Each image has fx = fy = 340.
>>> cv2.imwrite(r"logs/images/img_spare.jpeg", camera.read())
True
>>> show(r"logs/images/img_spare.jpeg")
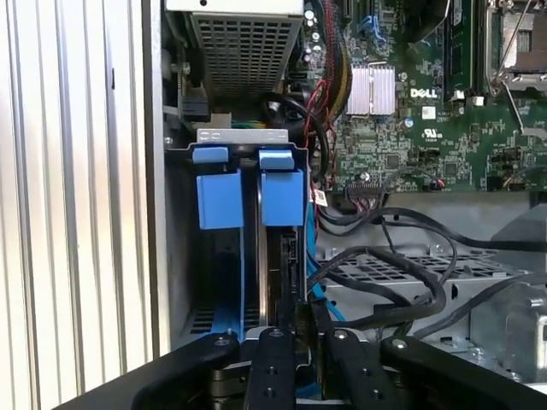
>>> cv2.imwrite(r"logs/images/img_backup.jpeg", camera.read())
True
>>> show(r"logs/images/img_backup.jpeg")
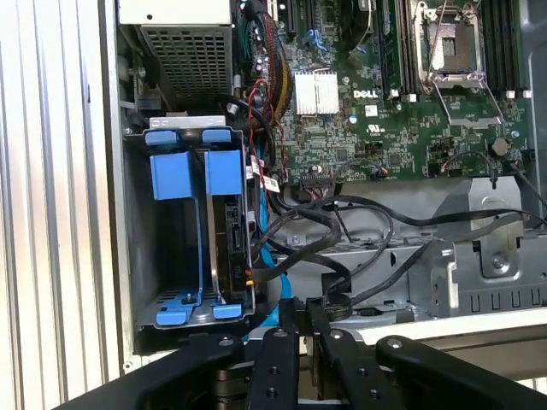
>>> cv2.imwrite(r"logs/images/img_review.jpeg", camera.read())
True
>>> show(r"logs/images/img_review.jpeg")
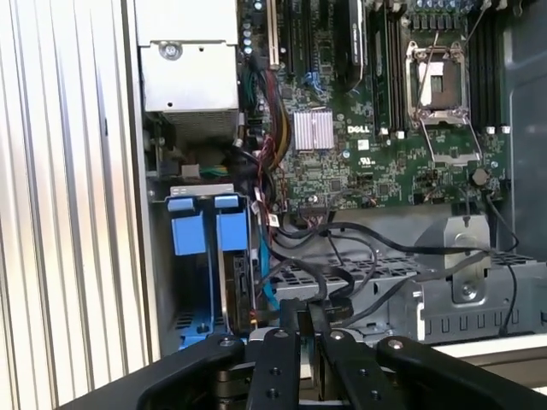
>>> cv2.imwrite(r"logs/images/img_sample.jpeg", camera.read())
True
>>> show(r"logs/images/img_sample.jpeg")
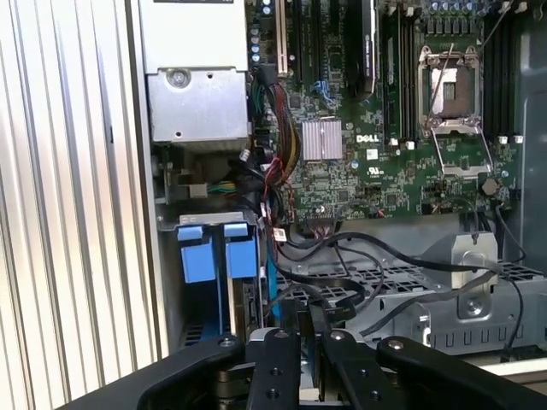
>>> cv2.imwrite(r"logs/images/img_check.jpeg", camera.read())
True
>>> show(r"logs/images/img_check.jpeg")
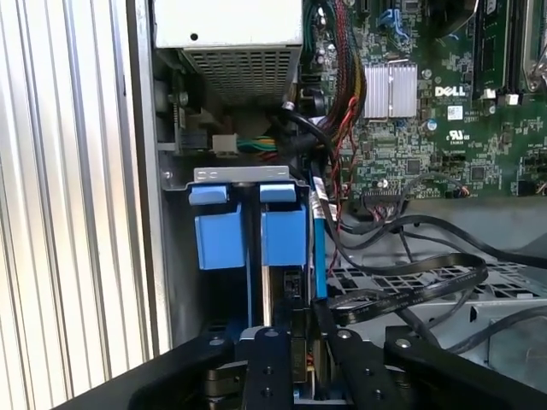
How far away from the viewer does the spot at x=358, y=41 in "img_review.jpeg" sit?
Around 12.4 inches.

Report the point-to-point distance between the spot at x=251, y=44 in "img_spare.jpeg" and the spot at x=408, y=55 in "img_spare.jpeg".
Around 7.6 inches.

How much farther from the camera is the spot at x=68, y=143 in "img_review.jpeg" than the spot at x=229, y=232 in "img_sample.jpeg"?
5.2 inches.

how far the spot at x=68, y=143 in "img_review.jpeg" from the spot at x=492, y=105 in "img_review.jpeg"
Around 19.6 inches.

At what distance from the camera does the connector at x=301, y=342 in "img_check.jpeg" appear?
Around 5.9 inches.

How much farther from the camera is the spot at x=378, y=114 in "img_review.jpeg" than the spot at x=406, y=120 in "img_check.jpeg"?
3.8 inches.

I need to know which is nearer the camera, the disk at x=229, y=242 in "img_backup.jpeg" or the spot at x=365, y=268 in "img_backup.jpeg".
The disk at x=229, y=242 in "img_backup.jpeg".

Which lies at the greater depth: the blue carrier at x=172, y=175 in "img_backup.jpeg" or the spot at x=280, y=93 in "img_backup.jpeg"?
The spot at x=280, y=93 in "img_backup.jpeg".

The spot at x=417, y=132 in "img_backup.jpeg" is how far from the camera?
Around 14.3 inches.

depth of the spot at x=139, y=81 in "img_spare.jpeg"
Around 12.0 inches.

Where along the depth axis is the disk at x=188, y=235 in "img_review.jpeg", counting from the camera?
Around 9.4 inches.

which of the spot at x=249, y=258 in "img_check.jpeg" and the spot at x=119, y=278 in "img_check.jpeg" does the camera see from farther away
The spot at x=119, y=278 in "img_check.jpeg".

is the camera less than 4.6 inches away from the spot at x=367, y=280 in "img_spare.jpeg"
No.

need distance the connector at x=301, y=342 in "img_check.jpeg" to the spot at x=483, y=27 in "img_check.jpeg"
Around 11.5 inches.

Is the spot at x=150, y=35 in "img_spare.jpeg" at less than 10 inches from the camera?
Yes.

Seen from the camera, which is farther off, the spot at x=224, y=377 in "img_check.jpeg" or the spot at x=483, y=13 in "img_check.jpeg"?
The spot at x=483, y=13 in "img_check.jpeg".

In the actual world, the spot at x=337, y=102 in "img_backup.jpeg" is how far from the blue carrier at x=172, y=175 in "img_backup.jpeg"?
Around 8.5 inches.

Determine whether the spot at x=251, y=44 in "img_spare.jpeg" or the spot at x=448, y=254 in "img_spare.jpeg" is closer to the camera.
The spot at x=251, y=44 in "img_spare.jpeg".

